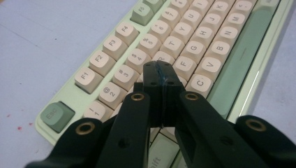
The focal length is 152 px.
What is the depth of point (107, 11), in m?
0.218
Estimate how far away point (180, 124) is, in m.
0.080
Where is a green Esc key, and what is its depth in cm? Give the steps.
Location: (56, 115)
Edges: (47, 107), (67, 123)
Apparent span = sqrt((67 - 47)^2 + (123 - 107)^2) = 26 px
Physical span: about 1.9 cm
Depth = focal length * physical span / apparent span = 152 * 1.9 / 26 = 11.1 cm
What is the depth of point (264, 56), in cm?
12.8
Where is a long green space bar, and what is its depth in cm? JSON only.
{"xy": [241, 59], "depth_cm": 12.2}
